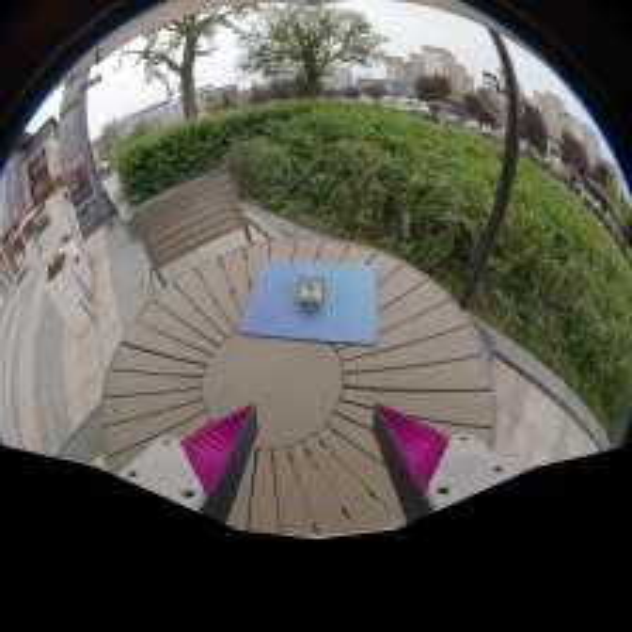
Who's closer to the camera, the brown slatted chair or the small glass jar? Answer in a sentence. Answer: Comparing the brown slatted chair and the small glass jar, the smaller distance from the camera belongs to the small glass jar.
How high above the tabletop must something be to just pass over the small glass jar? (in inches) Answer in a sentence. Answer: The top of the small glass jar is 1.5 inches above the tabletop.
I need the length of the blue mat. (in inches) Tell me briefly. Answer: Tip to tip, the blue mat measures about 10.7 inches.
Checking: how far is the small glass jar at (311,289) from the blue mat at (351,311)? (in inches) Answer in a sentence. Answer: In the real scene, the small glass jar at (311,289) and the blue mat at (351,311) are separated by 3.5 inches, point to point.
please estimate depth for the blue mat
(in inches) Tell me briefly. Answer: The depth at the blue mat is 18.8 inches.
